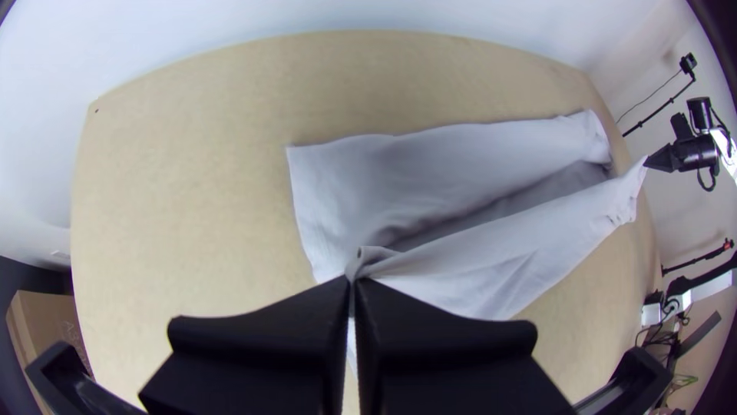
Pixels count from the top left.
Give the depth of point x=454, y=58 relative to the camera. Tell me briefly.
Seen from the camera, point x=454, y=58 lies at a depth of 13.2 inches.
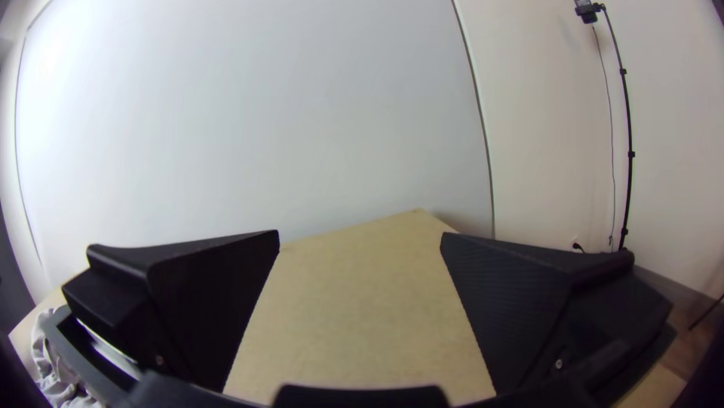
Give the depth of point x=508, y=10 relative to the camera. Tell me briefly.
Seen from the camera, point x=508, y=10 lies at a depth of 25.2 inches.
